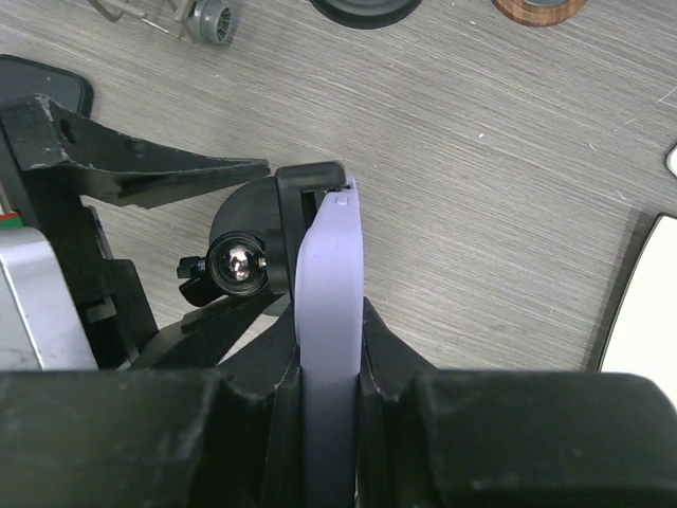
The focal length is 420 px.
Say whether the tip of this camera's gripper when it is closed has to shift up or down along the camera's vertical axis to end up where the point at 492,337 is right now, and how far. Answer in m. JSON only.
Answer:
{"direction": "down", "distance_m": 0.053}

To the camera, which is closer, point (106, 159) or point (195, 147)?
point (106, 159)

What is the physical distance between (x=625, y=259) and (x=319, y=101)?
0.952 feet

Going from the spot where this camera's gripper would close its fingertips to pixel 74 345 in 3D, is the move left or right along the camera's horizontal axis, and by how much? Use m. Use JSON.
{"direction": "left", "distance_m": 0.070}

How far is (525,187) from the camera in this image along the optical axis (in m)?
0.34

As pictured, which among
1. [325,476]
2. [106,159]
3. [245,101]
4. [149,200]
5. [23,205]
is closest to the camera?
[325,476]

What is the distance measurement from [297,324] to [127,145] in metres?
0.11

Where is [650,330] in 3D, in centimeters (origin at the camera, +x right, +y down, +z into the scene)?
(25.6, 6.4, 33.8)

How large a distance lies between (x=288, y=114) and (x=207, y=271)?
0.673 feet

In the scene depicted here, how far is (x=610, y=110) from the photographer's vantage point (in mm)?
341

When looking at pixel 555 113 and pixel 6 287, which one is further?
pixel 555 113

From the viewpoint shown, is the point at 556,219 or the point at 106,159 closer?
the point at 106,159

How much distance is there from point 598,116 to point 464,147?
0.379ft

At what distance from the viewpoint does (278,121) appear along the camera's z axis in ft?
1.09

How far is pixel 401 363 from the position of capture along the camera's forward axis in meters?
0.08

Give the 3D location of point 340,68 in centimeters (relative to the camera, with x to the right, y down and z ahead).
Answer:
(0.0, -14.8, 33.1)

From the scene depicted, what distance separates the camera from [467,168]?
0.34 m

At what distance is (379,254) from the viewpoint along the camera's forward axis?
13.47 inches

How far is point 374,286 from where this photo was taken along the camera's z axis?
0.34 m

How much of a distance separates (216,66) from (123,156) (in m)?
0.21

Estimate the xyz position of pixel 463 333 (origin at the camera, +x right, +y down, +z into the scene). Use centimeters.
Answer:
(10.5, 6.8, 35.0)

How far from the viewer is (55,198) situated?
131 millimetres

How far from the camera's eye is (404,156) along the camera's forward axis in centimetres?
33.7

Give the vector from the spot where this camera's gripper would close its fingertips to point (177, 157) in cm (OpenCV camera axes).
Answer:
(-6.5, -5.8, 2.2)

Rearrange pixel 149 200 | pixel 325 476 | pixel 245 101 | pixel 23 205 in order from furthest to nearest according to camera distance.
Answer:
1. pixel 245 101
2. pixel 149 200
3. pixel 23 205
4. pixel 325 476

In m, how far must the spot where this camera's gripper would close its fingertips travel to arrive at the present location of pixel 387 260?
0.20

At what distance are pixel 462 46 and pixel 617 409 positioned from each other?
0.36 m
